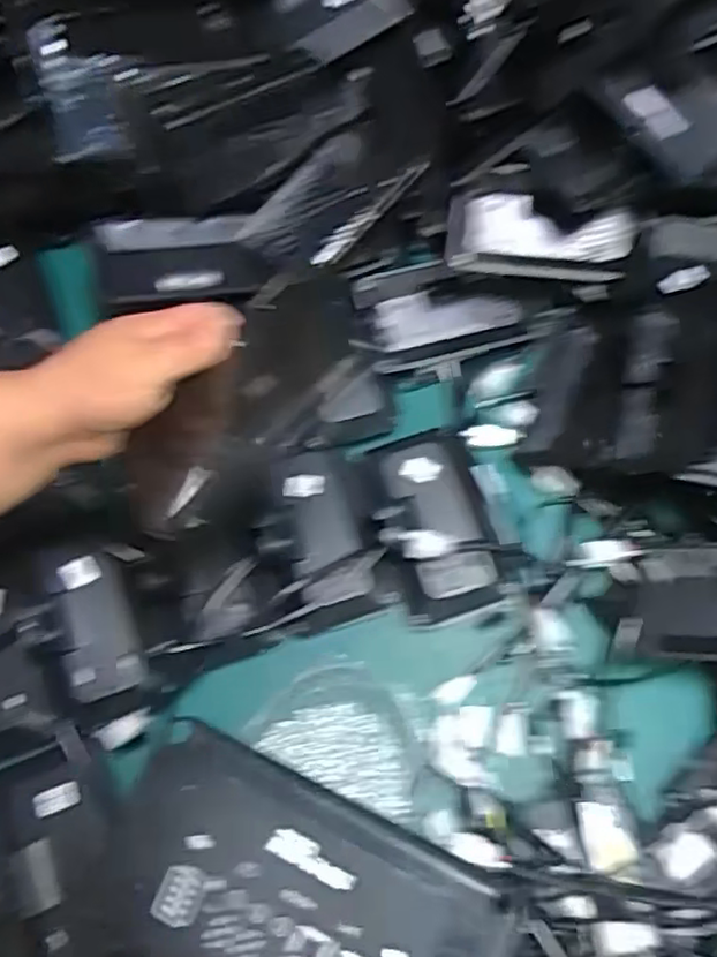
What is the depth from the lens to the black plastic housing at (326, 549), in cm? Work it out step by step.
Edge pixels: (319, 451), (319, 627)
Real size across the view ~ 14.4 cm
Size in pixels = 627 - 451 = 176 px
Focal length ~ 770 px
Depth = focal length * real size / size in pixels = 770 * 14.4 / 176 = 63.0 cm
